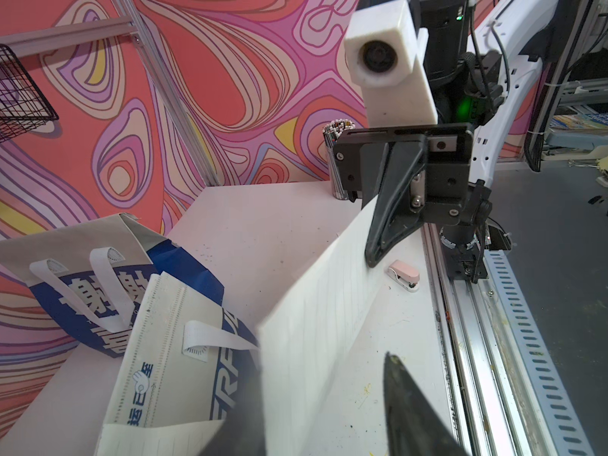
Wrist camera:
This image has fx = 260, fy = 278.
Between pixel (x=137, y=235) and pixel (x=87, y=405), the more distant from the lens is pixel (x=87, y=405).
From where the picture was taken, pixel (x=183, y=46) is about seventy-one centimetres away.
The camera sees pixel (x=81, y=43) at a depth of fifty-eight centimetres.
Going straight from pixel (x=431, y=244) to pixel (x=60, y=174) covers seventy-nine centimetres.
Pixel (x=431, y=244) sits fifty-four centimetres from the camera.
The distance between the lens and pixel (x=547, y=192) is fifty-seven centimetres.
